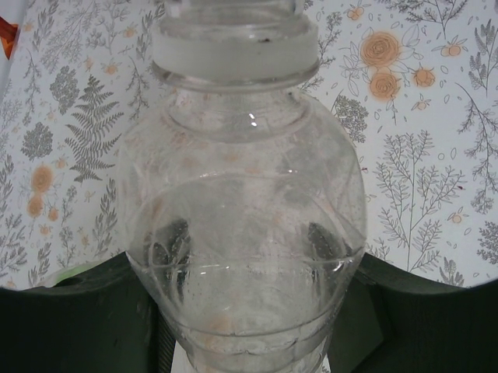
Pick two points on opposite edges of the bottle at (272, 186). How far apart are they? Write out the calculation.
True span ≈ 30.8 cm
Endpoints: (117, 186), (362, 186)
Span in pixels = 362 − 117 = 245 px
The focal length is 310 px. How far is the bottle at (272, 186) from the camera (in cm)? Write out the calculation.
Distance = focal length × true span ÷ span in pixels = 310 × 30.8 ÷ 245 = 39.0 cm
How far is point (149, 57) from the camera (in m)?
0.42
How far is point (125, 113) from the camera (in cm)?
41.8
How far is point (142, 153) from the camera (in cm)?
38.8
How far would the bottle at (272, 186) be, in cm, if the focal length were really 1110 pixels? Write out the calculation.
Distance = focal length × true span ÷ span in pixels = 1110 × 30.8 ÷ 245 = 139.5 cm
